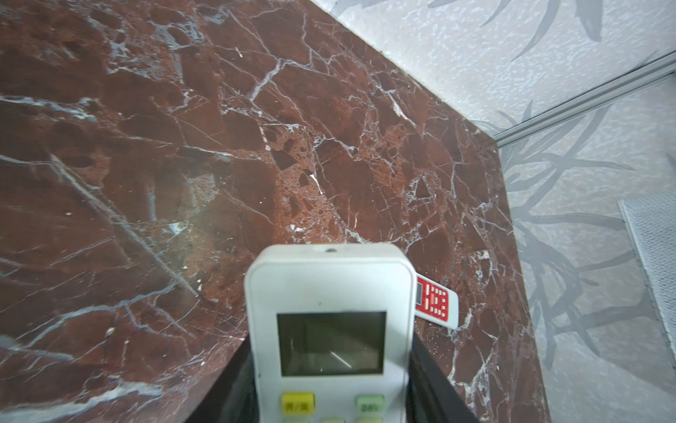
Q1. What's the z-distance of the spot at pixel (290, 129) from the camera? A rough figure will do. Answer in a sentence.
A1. The depth is 12in.

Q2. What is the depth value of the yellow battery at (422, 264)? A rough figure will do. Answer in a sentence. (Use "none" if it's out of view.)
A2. none

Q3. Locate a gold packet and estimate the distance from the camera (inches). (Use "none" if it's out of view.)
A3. none

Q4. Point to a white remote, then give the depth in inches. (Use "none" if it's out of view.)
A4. (330, 286), 3in

